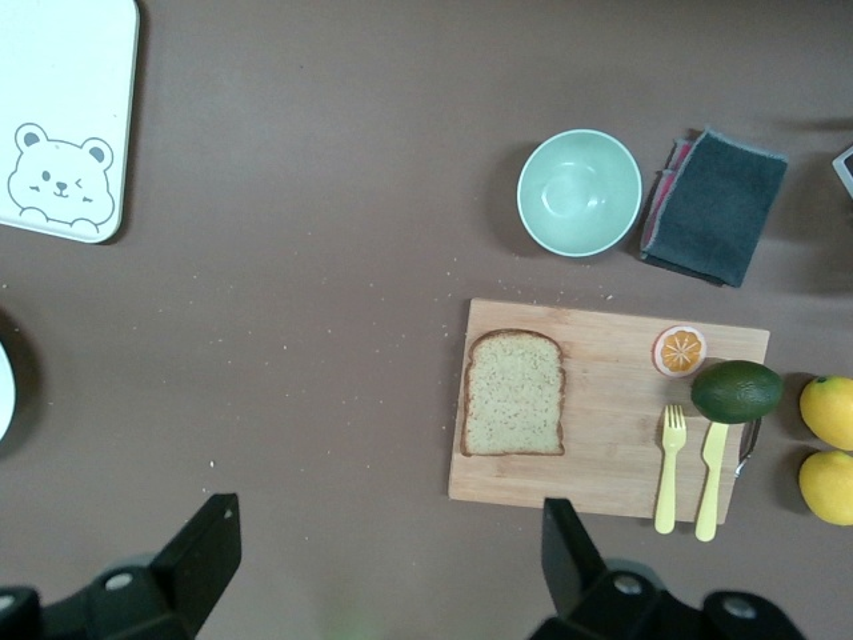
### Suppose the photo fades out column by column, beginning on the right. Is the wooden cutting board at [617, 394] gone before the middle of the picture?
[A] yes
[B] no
A

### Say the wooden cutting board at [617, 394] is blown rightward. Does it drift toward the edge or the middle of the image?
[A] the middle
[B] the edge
B

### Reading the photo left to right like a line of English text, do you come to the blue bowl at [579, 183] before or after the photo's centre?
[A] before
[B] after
B

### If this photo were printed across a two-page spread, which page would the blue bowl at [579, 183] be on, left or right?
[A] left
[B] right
B

